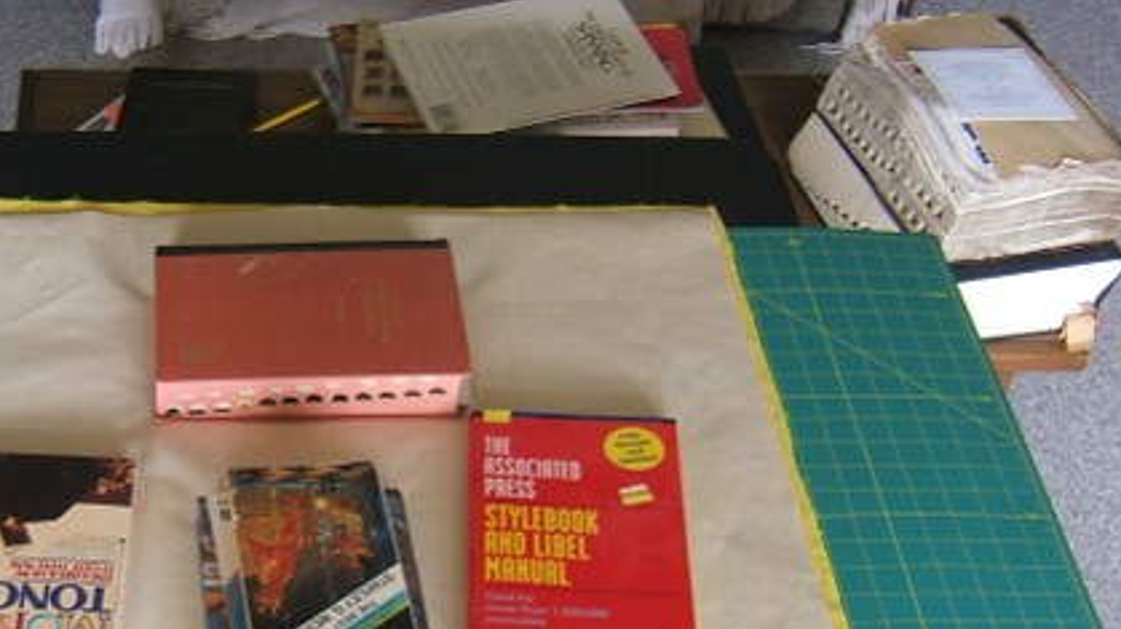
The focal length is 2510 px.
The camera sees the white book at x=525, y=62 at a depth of 2.5 m.
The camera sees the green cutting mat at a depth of 1.9 m.
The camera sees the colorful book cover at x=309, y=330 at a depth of 1.9 m.
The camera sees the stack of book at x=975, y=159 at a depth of 2.6 m.
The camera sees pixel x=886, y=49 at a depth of 2.7 m.
